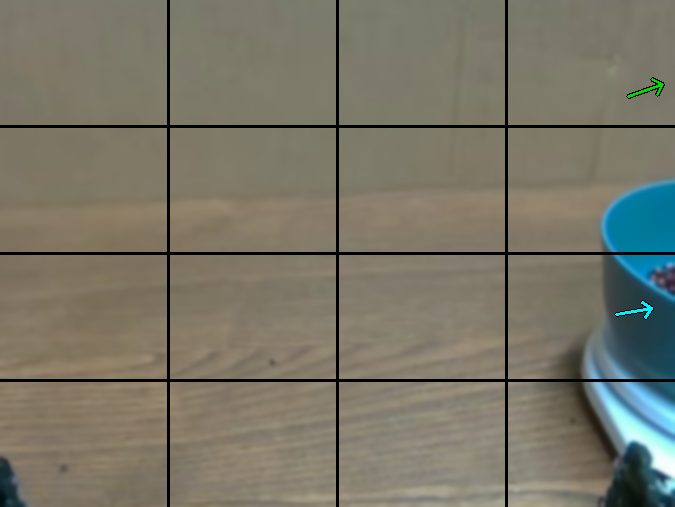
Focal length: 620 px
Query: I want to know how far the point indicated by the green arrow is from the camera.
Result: I'd say 59.5 centimetres.
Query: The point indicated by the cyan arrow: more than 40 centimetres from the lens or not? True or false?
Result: False.
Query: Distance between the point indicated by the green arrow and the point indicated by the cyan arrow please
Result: Roughly 41.1 centimetres.
